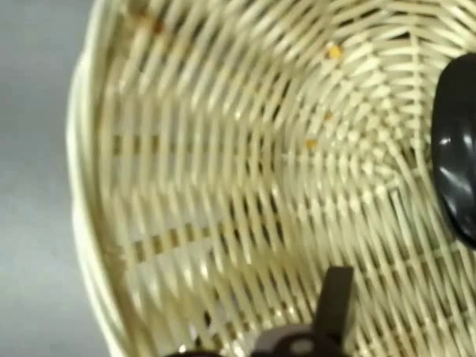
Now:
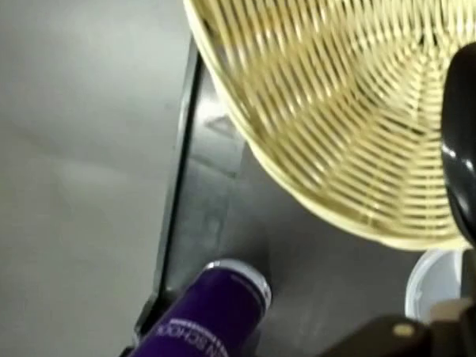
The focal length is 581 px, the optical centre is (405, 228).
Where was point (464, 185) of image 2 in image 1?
moved
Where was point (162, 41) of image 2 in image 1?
[55, 275]
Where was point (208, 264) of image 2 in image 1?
out of view
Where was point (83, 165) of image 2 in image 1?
out of view
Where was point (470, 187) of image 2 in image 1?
moved
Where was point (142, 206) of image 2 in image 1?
out of view
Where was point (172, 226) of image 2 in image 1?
out of view
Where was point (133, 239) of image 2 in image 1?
out of view
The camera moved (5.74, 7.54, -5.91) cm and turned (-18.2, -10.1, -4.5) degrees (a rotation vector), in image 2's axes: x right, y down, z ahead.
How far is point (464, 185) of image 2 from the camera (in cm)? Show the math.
In image 1: it moved, so can't triangulate
Depth ≈ 15.2 cm
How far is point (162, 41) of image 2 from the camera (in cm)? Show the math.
In image 1: (55, 275)
Lens distortion: small
With the camera's turn undone = (55, 275) rotated by (18.2, 10.1, 4.5) degrees = (179, 69)
Disparity in y = 69 - 41 = 28 px
Pixels from centre = 69 - 228 = -159 px
Depth = (focal length · move down - pixels from centre · move ahead) / disparity = (581 · 7.54 - (-159) · (-5.91)) / 28 = (4380.74 - 939.69) / 28 = 3441.05 / 28 = 122.9 cm
